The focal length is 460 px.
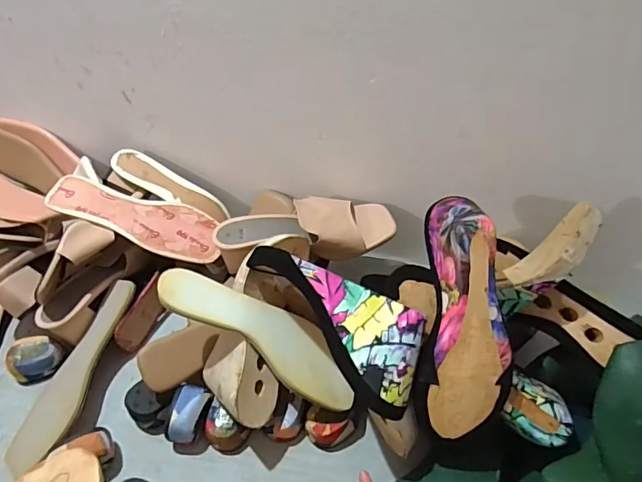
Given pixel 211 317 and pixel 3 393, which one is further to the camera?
pixel 3 393

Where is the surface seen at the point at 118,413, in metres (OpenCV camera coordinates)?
(-0.247, 0.211, 0.571)

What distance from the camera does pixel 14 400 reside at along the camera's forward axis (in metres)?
0.60

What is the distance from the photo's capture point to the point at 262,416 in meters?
0.49

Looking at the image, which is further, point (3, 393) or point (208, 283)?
point (3, 393)

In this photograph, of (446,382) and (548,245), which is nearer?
(446,382)

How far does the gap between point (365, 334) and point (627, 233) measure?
16.00 inches

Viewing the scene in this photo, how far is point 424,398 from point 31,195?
0.69 metres

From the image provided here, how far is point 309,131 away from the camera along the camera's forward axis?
0.61 meters

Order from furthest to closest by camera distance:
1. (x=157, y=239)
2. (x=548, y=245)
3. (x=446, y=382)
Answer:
(x=157, y=239) → (x=548, y=245) → (x=446, y=382)

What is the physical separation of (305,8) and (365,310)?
332 millimetres

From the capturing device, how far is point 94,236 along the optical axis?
1.963 feet

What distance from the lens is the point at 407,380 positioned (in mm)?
401

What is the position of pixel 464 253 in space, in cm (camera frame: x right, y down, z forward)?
(12.6, 1.1, 40.1)

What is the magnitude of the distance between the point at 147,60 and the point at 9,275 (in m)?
0.33

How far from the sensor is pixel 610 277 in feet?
2.16

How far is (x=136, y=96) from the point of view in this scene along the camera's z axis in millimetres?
648

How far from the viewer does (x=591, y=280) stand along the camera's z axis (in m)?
0.67

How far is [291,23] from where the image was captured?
518mm

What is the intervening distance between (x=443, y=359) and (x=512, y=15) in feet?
1.23

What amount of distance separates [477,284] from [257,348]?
24.3 centimetres

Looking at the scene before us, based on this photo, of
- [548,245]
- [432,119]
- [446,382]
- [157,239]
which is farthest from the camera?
[157,239]

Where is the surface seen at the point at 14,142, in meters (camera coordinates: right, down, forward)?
(-0.489, -0.158, 0.751)
